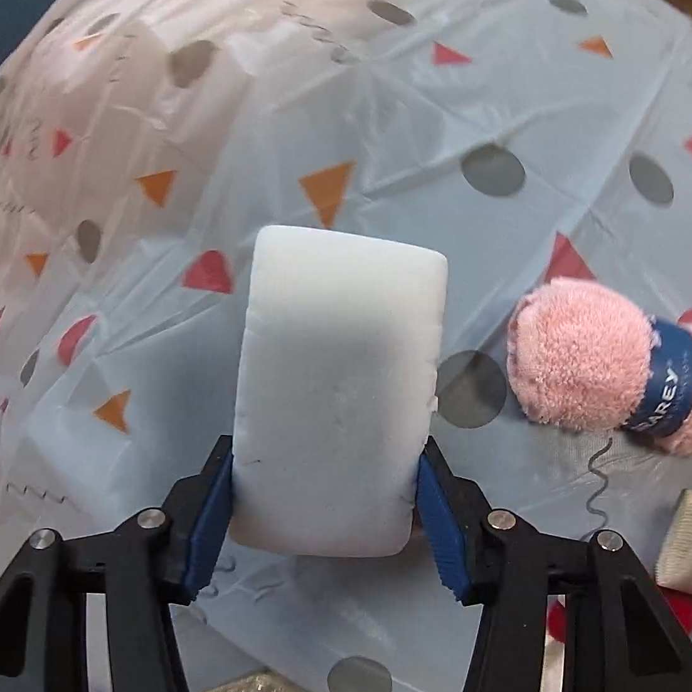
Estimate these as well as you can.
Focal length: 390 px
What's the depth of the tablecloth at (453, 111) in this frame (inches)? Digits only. 6
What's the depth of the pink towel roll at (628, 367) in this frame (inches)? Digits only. 4
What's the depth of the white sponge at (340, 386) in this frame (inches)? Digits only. 4
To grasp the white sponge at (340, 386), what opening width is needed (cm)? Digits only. 6
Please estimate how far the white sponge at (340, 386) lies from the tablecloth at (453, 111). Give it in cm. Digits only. 15
